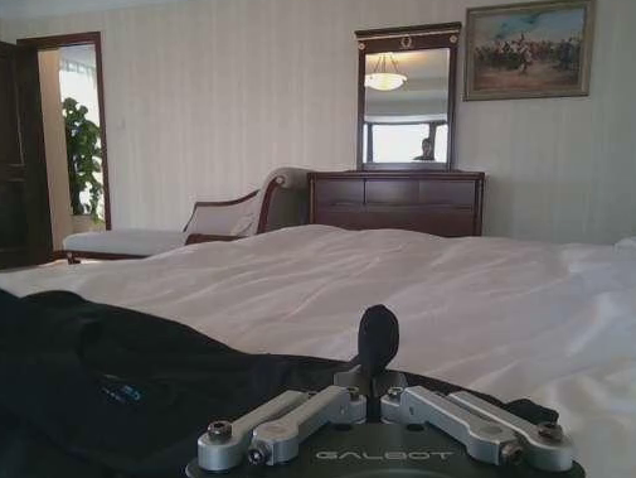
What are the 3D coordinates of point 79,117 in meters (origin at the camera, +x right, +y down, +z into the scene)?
(-2.345, -1.190, 5.042)

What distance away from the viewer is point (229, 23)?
401.9 cm

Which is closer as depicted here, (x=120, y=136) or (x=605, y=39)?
(x=605, y=39)

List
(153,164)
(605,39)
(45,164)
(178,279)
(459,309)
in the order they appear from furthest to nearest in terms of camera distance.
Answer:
(45,164) > (153,164) > (605,39) > (178,279) > (459,309)

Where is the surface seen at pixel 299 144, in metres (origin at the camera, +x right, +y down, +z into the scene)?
(-0.142, -0.734, 3.914)

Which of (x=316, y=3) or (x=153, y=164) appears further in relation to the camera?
(x=153, y=164)

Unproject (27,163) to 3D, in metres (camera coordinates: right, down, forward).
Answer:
(-2.721, -0.704, 4.778)

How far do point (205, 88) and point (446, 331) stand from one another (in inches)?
156.63

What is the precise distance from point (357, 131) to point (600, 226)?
1.826m

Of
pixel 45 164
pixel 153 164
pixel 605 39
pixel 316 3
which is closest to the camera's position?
pixel 605 39

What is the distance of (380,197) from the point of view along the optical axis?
10.610 feet

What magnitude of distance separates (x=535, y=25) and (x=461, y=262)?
2.900 meters

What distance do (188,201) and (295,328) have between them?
3944mm

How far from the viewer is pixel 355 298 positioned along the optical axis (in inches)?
27.09

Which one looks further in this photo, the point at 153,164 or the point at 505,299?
the point at 153,164

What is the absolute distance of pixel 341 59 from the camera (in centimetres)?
373.3

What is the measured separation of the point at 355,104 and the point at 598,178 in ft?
5.825

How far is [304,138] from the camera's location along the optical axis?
12.778 feet

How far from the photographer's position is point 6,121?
459.3 cm

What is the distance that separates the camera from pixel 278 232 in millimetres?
1549

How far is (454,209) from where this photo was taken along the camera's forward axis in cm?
307.6

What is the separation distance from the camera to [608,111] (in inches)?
124.10

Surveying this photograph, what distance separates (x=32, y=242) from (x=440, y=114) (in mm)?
3951
